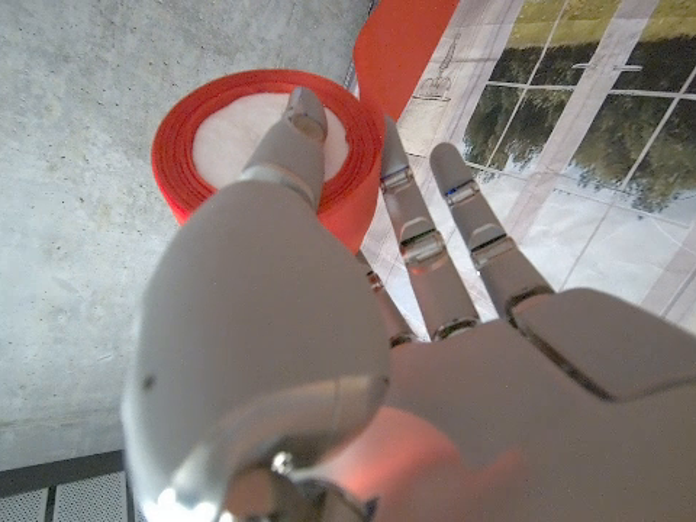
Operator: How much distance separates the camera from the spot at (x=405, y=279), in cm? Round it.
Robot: around 66 cm
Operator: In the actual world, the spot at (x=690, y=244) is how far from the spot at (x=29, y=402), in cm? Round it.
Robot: around 142 cm
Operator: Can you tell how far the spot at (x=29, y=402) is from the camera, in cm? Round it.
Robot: around 87 cm
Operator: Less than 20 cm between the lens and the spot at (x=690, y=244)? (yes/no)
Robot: no
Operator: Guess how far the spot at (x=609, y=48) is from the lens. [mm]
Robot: around 463 mm
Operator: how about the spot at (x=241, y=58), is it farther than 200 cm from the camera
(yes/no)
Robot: no
